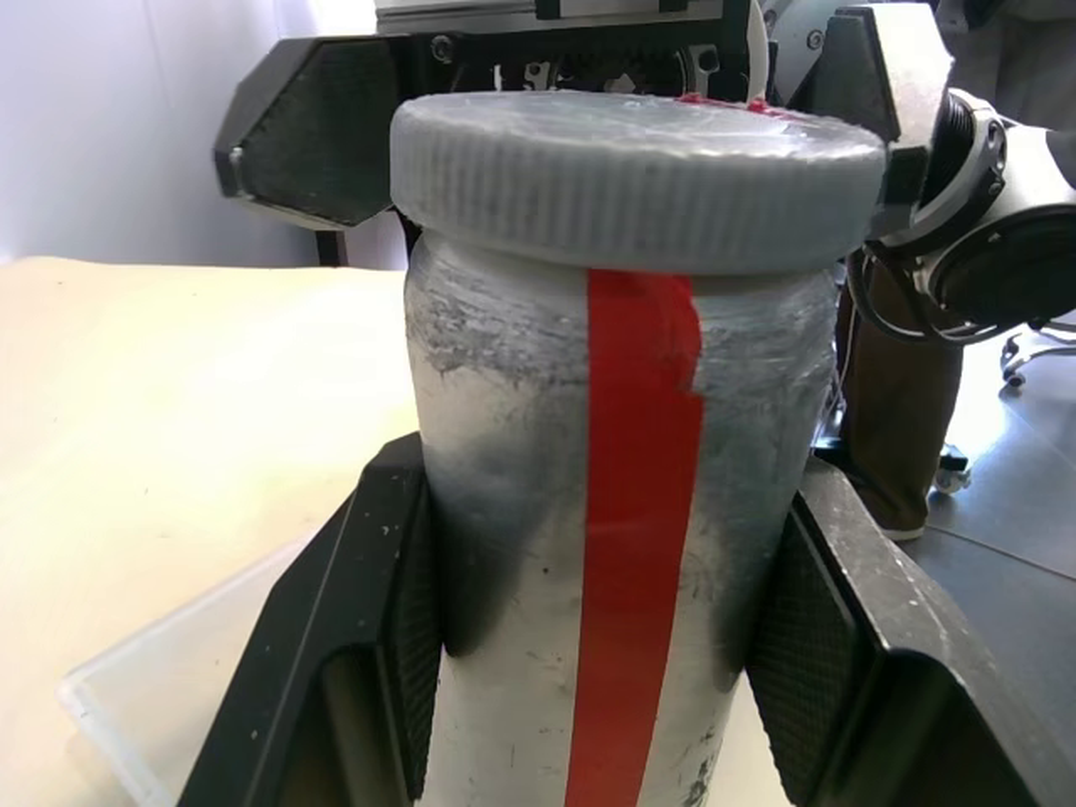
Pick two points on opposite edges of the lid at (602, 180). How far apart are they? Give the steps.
Actual span: about 4.4 cm
Endpoints: (392, 164), (875, 201)
Span in the image = sqrt((875 - 392)^2 + (201 - 164)^2) = 484 px
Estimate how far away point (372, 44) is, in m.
0.098
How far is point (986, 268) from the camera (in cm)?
27.0
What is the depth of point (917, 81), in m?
0.077
